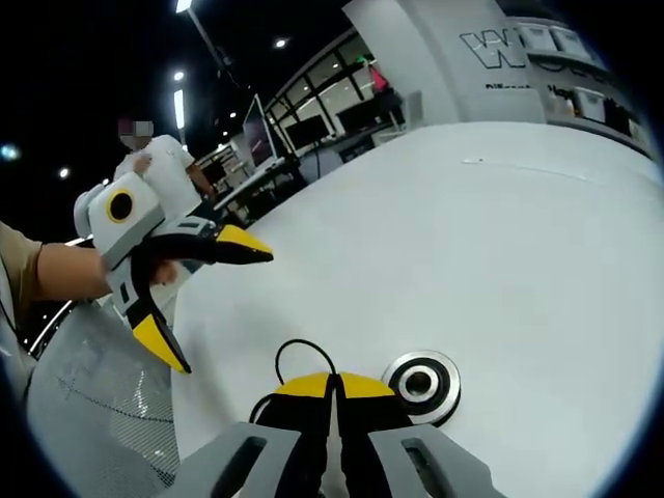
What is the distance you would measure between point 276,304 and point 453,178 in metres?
0.307

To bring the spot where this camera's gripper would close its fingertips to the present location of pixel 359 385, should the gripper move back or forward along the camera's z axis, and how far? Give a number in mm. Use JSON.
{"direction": "back", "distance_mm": 41}

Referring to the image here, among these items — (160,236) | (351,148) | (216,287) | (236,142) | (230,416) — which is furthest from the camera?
(236,142)

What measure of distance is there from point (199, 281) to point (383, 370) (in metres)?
0.432

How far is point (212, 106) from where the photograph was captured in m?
2.638

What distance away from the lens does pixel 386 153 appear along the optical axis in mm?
607

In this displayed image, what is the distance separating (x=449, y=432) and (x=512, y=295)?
0.099 metres

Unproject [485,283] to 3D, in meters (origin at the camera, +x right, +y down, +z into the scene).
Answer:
(0.111, 0.015, 0.134)

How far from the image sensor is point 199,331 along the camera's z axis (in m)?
0.251

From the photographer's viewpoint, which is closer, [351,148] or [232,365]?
[232,365]

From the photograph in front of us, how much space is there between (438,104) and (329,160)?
1181 millimetres

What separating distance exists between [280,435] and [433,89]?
7.496 ft

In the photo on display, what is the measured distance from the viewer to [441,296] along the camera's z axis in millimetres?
146

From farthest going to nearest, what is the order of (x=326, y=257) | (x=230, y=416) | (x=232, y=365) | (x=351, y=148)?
(x=351, y=148) → (x=326, y=257) → (x=232, y=365) → (x=230, y=416)

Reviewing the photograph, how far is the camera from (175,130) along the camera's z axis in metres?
2.498

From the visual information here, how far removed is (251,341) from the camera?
0.193 meters

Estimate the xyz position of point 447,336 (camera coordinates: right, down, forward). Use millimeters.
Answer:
(71, 46, 120)

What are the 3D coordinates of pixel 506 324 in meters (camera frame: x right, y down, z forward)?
(0.108, 0.038, 0.103)

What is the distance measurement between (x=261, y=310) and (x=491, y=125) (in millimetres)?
914

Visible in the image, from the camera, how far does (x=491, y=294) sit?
0.409ft

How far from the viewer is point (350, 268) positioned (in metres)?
0.221

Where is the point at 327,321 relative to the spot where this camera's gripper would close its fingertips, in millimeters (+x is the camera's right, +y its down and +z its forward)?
(-10, -14, 51)

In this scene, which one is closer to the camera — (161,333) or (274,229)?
(161,333)

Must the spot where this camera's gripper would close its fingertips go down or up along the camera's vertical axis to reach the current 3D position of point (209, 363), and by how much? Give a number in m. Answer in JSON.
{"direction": "down", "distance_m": 0.046}

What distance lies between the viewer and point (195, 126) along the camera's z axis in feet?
9.288

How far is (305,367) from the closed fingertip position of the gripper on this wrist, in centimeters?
3.6

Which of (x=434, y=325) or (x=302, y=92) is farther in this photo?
(x=302, y=92)
